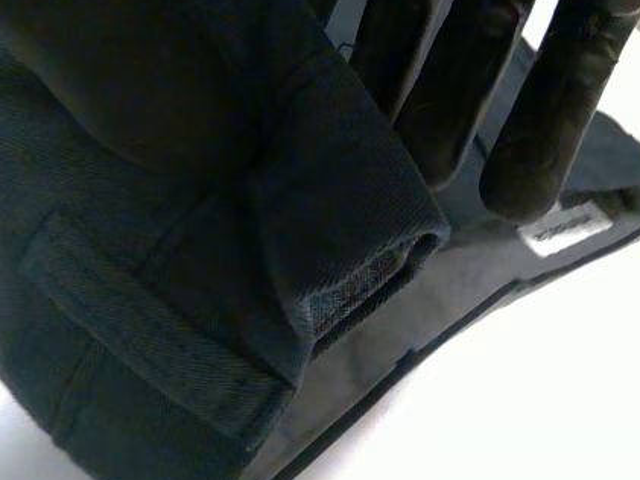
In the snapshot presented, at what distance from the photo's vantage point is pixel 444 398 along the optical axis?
191 millimetres

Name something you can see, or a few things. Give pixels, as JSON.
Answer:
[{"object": "white label", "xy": [564, 227]}, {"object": "waistband", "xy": [128, 269]}]

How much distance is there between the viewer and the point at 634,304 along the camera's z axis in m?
0.272

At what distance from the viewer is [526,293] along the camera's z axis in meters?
0.241

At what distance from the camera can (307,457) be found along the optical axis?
6.32 inches

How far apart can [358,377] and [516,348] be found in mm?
71

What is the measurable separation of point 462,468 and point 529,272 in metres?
0.097

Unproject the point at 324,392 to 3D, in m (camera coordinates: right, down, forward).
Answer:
(0.001, 0.044, 0.174)

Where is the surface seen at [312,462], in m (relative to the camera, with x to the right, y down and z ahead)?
(-0.002, 0.058, 0.160)

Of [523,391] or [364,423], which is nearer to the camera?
[364,423]

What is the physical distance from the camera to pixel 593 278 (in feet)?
0.885

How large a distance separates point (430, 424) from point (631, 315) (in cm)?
13.6

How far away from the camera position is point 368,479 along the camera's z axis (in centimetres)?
16.3

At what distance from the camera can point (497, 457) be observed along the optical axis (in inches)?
7.32

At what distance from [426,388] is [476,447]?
0.074ft

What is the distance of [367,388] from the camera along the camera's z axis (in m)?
0.181
